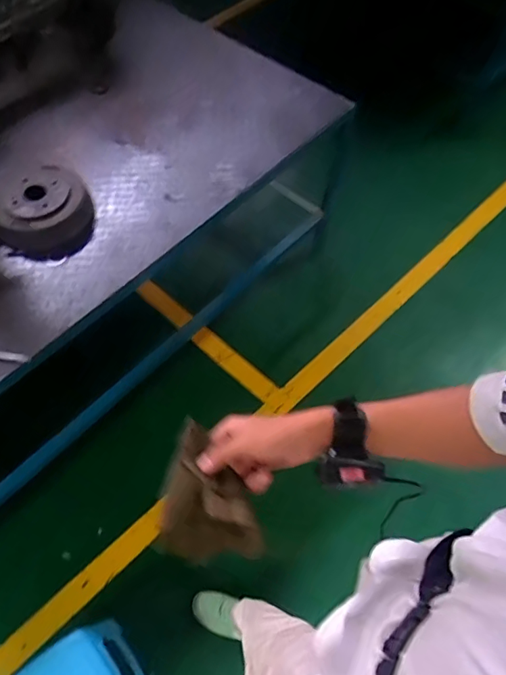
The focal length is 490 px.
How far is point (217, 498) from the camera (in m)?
0.527
